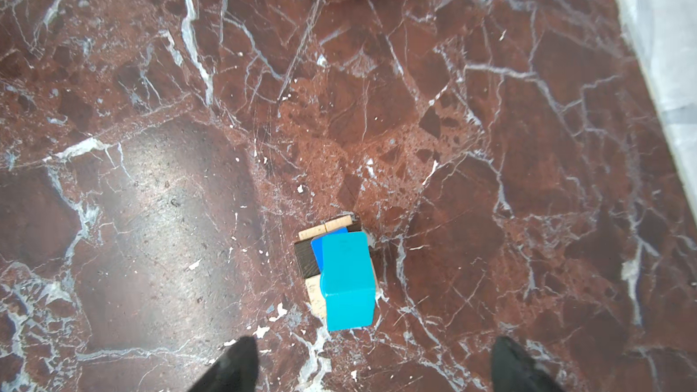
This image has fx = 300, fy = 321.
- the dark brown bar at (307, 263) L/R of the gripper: left
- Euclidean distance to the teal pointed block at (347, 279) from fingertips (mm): 87
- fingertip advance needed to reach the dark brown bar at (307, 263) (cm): 13.9
